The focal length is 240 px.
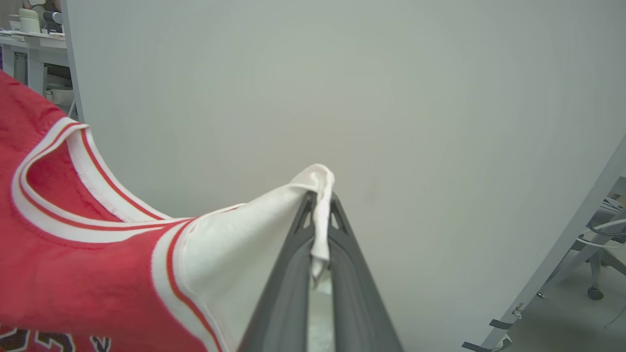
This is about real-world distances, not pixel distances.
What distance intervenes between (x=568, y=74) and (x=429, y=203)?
28.4 cm

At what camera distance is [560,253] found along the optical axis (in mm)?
421

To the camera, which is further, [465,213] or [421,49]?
[465,213]

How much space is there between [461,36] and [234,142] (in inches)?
18.24

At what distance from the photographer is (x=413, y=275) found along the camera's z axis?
0.530 meters

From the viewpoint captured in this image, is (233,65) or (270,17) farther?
(233,65)

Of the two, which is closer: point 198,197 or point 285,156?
point 285,156

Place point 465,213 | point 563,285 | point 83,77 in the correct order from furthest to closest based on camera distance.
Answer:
point 563,285, point 83,77, point 465,213

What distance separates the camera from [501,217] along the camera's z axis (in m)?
0.434

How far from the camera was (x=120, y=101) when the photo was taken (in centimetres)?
59.9

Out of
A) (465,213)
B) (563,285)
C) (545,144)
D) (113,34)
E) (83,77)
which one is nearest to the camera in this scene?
(545,144)

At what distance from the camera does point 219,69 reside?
49.0cm

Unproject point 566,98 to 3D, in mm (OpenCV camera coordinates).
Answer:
(382, -116, 341)

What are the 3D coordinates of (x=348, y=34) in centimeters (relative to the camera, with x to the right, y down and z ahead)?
(6.2, -23.7, 40.1)

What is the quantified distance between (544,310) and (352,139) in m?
1.427

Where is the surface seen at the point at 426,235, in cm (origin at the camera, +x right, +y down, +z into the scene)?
(23.5, 12.5, 48.9)

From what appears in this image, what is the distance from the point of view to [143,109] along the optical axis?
58.5 cm

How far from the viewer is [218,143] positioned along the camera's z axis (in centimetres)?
55.3

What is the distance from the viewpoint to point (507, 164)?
401 millimetres

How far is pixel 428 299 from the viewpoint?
543mm

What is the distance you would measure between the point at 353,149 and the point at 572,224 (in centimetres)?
40.4

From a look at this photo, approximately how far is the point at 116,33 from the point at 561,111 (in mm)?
887

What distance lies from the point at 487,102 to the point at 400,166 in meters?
0.171
